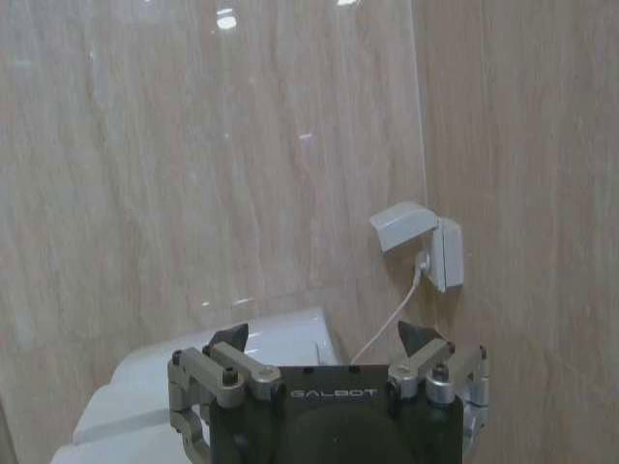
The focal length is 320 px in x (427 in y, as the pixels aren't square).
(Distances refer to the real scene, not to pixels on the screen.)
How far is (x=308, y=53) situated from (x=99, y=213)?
509mm

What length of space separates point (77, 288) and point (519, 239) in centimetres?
82.1

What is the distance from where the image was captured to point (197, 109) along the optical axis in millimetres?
644

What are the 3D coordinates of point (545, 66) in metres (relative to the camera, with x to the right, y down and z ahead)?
(0.270, -0.148, 0.361)

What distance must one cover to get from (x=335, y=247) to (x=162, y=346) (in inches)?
15.31

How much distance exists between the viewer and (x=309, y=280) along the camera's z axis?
69.3 centimetres

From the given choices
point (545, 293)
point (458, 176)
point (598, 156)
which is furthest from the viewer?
point (458, 176)

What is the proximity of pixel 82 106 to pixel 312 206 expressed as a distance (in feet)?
1.61

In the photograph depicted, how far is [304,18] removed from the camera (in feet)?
2.21

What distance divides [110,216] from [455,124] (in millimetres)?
690

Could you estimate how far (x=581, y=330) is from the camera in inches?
13.57

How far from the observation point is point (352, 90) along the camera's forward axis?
0.68 metres

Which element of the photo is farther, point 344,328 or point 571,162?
point 344,328

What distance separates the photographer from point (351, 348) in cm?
70.4

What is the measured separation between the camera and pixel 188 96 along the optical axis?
641 millimetres

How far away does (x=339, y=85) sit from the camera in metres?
0.68

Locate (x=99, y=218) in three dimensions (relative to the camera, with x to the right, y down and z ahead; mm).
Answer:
(-448, -27, 652)

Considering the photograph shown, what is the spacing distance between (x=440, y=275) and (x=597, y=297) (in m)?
0.25

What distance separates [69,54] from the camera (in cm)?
61.8

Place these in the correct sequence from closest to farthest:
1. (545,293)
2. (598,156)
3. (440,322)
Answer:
(598,156), (545,293), (440,322)

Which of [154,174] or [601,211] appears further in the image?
[154,174]

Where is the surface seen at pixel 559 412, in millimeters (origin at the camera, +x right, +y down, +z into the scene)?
(306, 164, 385)

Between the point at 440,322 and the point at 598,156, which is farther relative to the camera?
the point at 440,322
